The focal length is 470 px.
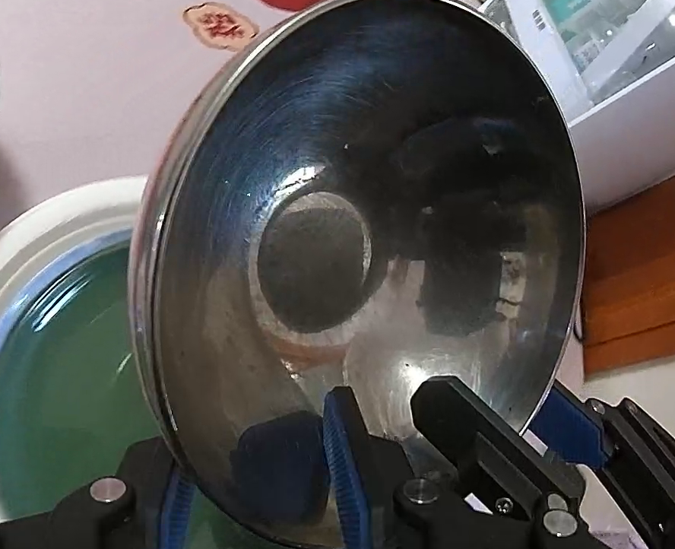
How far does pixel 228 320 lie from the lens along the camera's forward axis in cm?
11.2

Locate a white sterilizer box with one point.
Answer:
(665,74)

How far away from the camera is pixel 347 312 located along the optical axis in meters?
0.14

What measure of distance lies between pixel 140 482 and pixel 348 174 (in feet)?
0.32

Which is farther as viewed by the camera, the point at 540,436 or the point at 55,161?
the point at 55,161

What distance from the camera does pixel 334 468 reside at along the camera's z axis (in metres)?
0.10

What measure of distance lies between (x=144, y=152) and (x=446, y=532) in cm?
24.3

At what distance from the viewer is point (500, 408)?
14.0cm

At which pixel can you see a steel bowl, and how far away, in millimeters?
(362, 255), 144 millimeters

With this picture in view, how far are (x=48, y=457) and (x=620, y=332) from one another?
1.583 ft

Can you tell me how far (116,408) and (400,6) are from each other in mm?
173

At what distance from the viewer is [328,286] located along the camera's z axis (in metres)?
0.14

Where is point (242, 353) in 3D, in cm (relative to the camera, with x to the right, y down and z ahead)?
(-2.4, 2.0, 11.4)

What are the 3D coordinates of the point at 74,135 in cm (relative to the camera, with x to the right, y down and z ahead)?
(-14.2, -7.9, 22.0)

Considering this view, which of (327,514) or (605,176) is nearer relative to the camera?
(327,514)

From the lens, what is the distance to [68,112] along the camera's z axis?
0.22m

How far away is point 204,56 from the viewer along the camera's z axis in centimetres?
28.6

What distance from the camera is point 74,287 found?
6.79 inches

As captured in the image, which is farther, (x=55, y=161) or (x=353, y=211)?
(x=55, y=161)
